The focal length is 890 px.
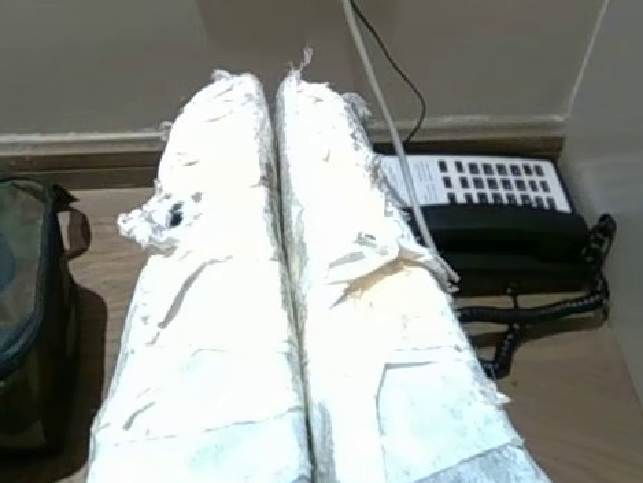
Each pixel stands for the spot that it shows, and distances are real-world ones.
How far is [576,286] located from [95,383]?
47.7 cm

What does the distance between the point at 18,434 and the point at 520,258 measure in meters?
0.495

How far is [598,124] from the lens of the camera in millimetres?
912

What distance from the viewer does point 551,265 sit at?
2.976 feet

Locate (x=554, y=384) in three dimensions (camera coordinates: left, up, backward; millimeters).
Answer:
(-209, -129, -868)

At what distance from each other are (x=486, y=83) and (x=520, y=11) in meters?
0.093

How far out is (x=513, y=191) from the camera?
958mm

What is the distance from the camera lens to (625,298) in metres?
0.878

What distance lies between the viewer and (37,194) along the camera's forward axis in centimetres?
74.5

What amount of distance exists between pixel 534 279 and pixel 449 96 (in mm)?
204

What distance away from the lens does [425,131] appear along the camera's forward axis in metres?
0.979

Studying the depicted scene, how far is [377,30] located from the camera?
86.5 cm

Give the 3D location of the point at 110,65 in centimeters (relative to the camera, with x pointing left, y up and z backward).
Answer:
(21.1, 17.6, -85.7)

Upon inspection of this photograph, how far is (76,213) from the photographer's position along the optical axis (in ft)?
3.090

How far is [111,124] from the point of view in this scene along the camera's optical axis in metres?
0.924

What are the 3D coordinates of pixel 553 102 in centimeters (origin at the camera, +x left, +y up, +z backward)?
(-24.1, 14.9, -97.5)
